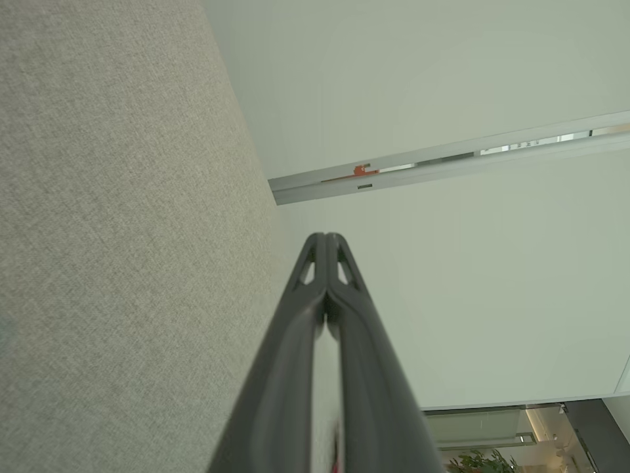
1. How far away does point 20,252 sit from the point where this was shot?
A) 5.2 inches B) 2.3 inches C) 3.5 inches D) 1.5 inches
A
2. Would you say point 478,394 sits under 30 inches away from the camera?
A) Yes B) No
B
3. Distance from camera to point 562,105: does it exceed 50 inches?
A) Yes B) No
B
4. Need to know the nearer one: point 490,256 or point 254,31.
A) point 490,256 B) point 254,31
B
